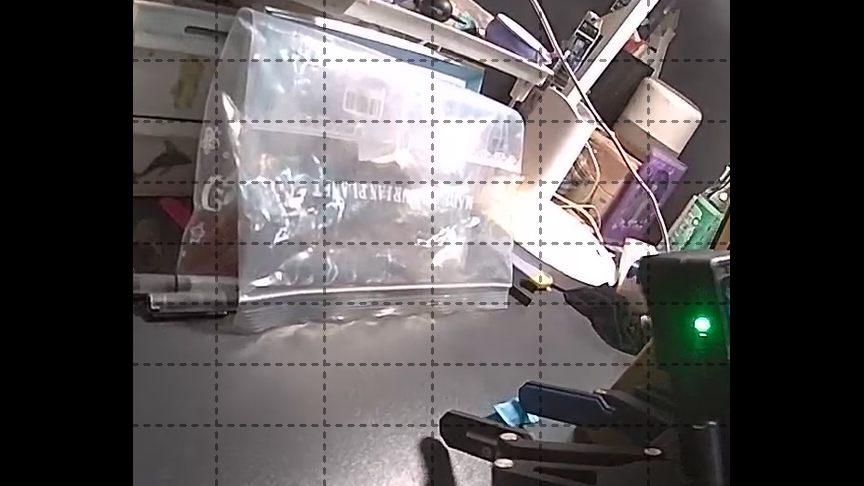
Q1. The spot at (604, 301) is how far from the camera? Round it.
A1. around 19 in

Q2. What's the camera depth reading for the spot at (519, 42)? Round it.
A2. around 16 in

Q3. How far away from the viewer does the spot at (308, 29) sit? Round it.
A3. around 11 in

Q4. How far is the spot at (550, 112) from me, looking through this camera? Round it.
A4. around 21 in

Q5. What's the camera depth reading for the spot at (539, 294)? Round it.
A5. around 19 in

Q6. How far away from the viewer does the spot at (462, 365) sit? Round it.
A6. around 13 in

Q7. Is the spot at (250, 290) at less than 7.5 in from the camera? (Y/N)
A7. N

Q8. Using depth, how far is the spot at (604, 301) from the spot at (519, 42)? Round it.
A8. around 9 in

